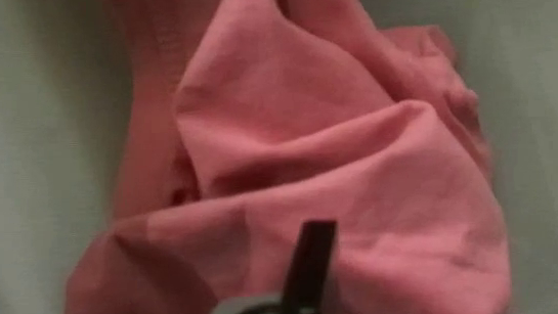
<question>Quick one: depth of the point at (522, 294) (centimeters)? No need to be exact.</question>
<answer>28 centimeters</answer>
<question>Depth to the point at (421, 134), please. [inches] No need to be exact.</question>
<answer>8 inches</answer>
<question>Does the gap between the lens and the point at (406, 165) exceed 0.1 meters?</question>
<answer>Yep</answer>
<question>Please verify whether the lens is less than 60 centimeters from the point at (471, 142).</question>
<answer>Yep</answer>
